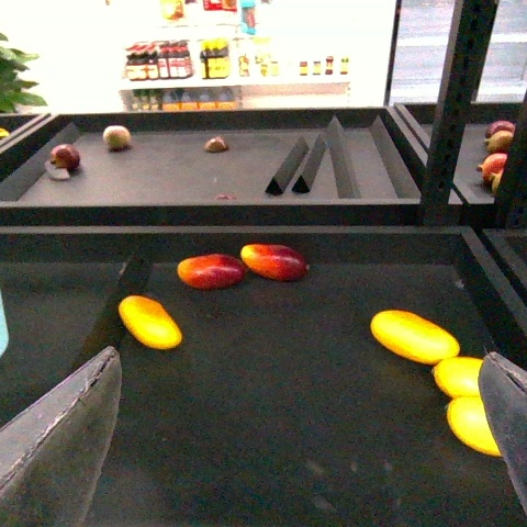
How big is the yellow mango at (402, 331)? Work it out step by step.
Actual span ≈ 11.7 cm
Endpoints: (373, 316), (449, 356)
Apparent span = √((449 - 373)² + (356 - 316)²) = 86 px
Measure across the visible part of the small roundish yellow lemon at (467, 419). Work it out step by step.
Actual span ≈ 6.2 cm
Endpoints: (460, 398), (479, 451)
Apparent span = √((479 - 460)² + (451 - 398)²) = 56 px
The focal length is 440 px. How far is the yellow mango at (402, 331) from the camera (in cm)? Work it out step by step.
Distance = focal length × actual span / apparent span = 440 × 11.7 / 86 = 59.9 cm
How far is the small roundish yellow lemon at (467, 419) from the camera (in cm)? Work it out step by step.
Distance = focal length × actual span / apparent span = 440 × 6.2 / 56 = 48.7 cm
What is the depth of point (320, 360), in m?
0.640
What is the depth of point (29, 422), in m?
0.073
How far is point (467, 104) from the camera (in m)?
0.705
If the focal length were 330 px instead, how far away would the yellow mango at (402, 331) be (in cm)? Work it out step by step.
Distance = focal length × actual span / apparent span = 330 × 11.7 / 86 = 44.9 cm
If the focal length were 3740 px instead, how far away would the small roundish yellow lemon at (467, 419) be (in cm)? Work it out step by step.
Distance = focal length × actual span / apparent span = 3740 × 6.2 / 56 = 414.1 cm
